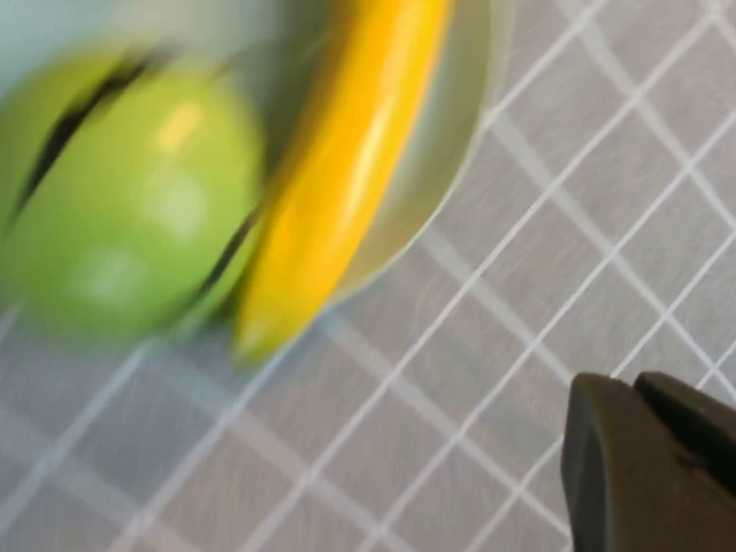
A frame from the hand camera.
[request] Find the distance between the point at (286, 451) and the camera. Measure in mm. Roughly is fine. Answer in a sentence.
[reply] It's about 278 millimeters away.
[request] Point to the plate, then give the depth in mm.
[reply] (460, 128), 261 millimeters
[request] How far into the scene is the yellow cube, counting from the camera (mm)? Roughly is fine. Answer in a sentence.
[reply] I don't see any yellow cube in this image.
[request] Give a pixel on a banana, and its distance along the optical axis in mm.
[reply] (346, 151), 215 millimeters
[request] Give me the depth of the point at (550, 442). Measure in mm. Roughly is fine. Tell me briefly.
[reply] Estimated at 319 millimeters.
